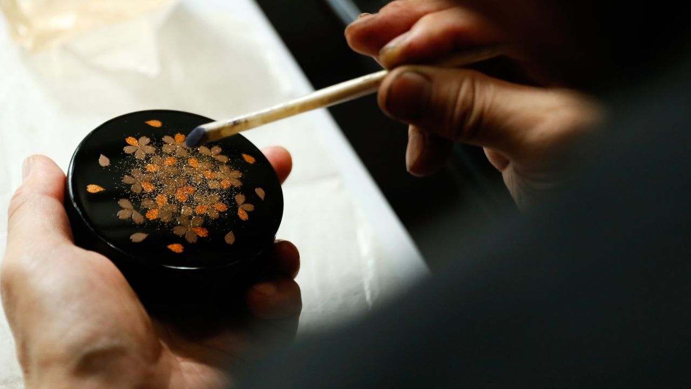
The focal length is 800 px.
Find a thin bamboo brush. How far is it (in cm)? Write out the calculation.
Pixel: (322, 99)
Edges: (187, 140), (499, 49)
Apparent size = sqrt((499 - 187)^2 + (140 - 49)^2) = 325 px
True size: about 10.1 cm
Depth = focal length * true size / apparent size = 800 * 10.1 / 325 = 24.9 cm
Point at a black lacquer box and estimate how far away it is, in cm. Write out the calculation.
Pixel: (173, 203)
Edges: (69, 168), (272, 239)
Apparent size = sqrt((272 - 69)^2 + (239 - 168)^2) = 215 px
True size: about 7.5 cm
Depth = focal length * true size / apparent size = 800 * 7.5 / 215 = 27.9 cm
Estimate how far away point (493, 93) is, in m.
0.25
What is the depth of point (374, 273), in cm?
37.7
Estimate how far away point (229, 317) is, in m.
0.31
